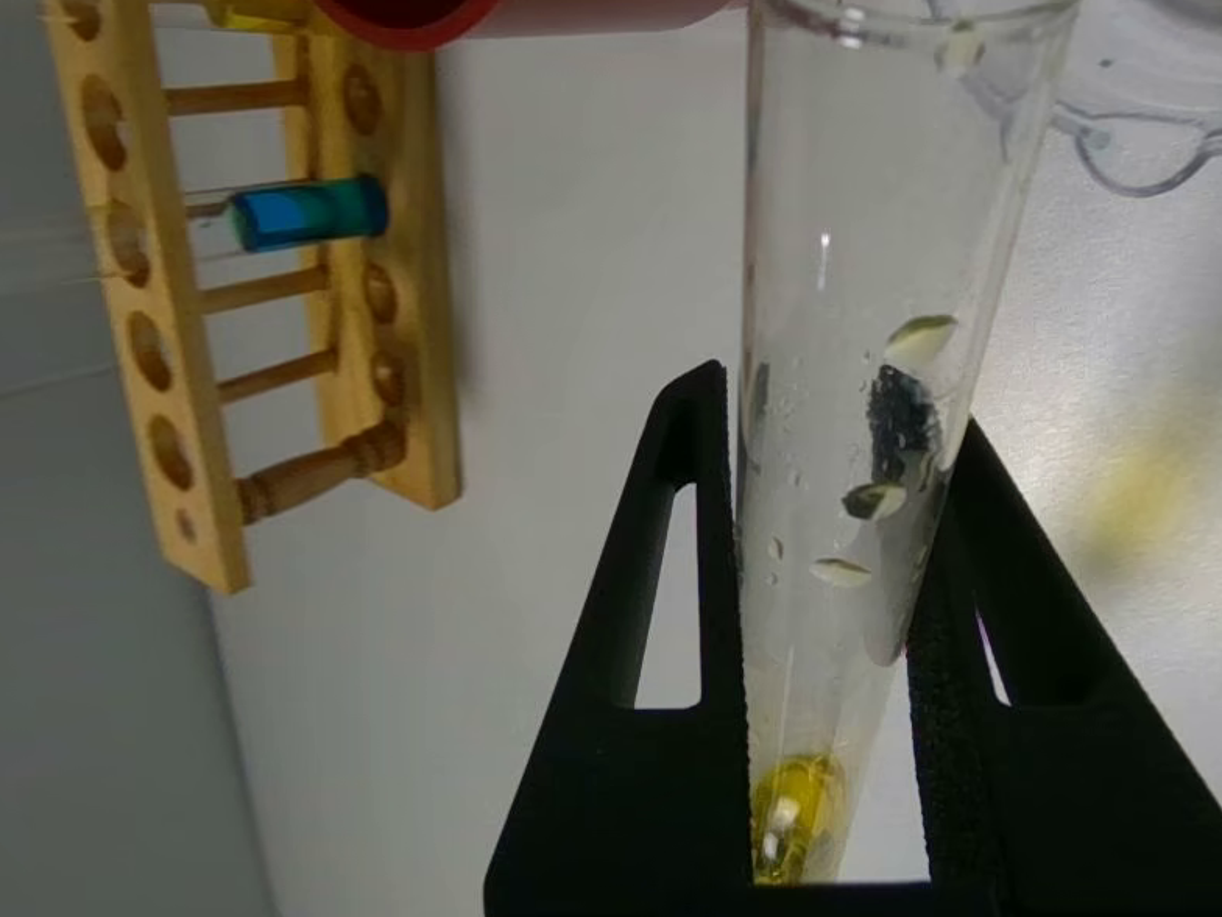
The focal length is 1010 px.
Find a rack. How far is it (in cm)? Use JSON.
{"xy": [349, 91], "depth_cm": 30.2}
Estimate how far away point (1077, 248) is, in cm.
19.5
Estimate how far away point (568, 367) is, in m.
0.297
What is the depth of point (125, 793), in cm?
53.7
